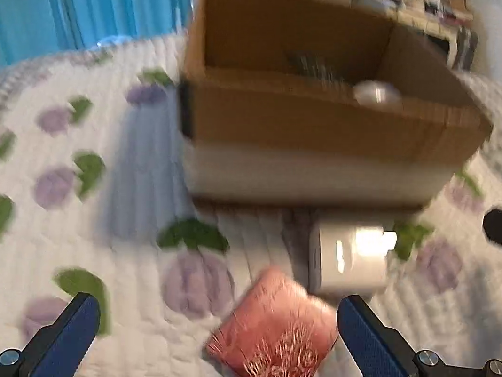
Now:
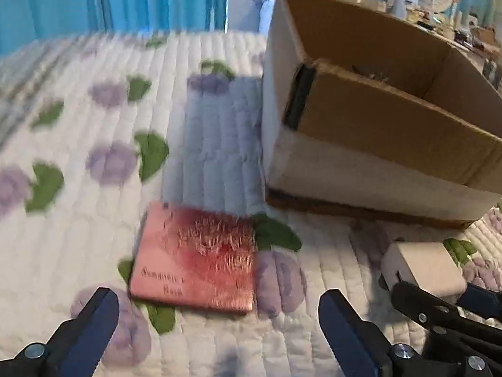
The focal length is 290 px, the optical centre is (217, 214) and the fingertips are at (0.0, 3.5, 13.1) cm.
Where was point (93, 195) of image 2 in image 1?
[40, 219]
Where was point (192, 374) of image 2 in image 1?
[125, 375]
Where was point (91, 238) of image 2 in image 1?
[39, 259]
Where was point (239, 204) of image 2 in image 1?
[169, 211]
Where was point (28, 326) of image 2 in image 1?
out of view
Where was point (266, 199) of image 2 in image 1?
[194, 204]
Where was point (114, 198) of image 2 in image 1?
[58, 220]
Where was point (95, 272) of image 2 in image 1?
[42, 290]
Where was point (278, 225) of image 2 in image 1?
[205, 228]
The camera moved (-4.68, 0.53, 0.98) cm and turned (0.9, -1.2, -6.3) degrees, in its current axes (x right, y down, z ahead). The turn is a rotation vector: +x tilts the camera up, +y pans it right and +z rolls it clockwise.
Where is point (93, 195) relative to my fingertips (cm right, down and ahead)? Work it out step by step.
Match in image 1: (40, 219)
Lens distortion: too large to triangulate
Estimated depth: about 18.1 cm
Right of the camera: about -8.3 cm
Down from the camera: about -1.3 cm
Offset = (right, down, depth) - fingertips = (-8.3, -1.3, 18.1) - (0.0, 3.5, 13.1) = (-8.3, -4.8, 5.0) cm
Between the fingers? no
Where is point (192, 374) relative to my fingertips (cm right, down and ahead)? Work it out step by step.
Match in image 1: (125, 375)
Lens distortion: too large to triangulate
Estimated depth: about 13.5 cm
Right of the camera: about -1.3 cm
Down from the camera: about 8.4 cm
Offset = (right, down, depth) - fingertips = (-1.3, 8.4, 13.5) - (0.0, 3.5, 13.1) = (-1.3, 4.9, 0.4) cm
Between the fingers? no
